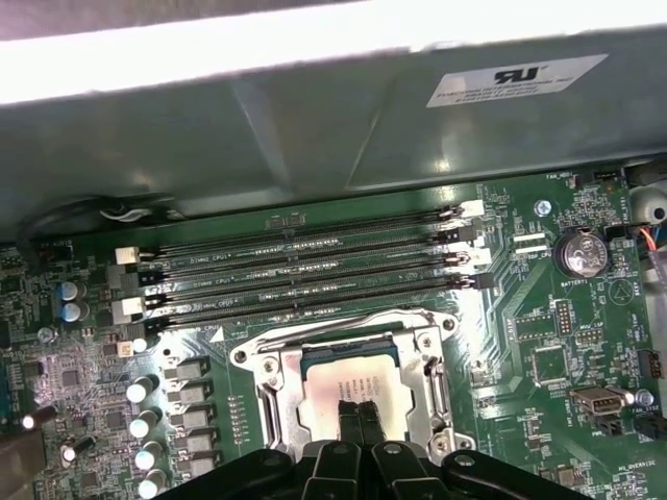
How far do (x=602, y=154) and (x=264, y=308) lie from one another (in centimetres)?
16.4

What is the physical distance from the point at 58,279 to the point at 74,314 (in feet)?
0.065

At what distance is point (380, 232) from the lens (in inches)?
7.29

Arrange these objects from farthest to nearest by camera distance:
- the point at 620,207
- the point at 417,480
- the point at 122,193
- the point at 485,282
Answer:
the point at 620,207 > the point at 485,282 > the point at 122,193 > the point at 417,480

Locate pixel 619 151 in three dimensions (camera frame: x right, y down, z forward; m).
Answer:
(0.126, -0.046, 0.180)

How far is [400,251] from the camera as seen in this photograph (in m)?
0.185

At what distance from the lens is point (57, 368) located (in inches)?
7.04

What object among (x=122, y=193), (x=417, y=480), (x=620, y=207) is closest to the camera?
(x=417, y=480)

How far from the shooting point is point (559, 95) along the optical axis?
91 millimetres

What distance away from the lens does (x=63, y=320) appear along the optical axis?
17.9 centimetres

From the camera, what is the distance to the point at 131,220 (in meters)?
0.164

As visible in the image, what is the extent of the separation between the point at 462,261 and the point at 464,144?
2.75 inches

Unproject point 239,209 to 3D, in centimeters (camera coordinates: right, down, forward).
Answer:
(-4.2, -2.0, 18.4)

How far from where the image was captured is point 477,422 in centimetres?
18.7

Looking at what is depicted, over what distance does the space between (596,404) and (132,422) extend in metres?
0.198

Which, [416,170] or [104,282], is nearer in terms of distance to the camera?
[416,170]

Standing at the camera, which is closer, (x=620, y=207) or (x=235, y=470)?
(x=235, y=470)

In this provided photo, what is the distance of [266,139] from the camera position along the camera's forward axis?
9.8cm

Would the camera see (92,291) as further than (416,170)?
Yes

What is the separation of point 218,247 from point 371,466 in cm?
11.2

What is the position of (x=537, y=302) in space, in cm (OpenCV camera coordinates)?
(9.4, 2.2, 19.0)

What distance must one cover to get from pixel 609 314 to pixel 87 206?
225mm

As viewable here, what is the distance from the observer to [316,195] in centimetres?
17.8
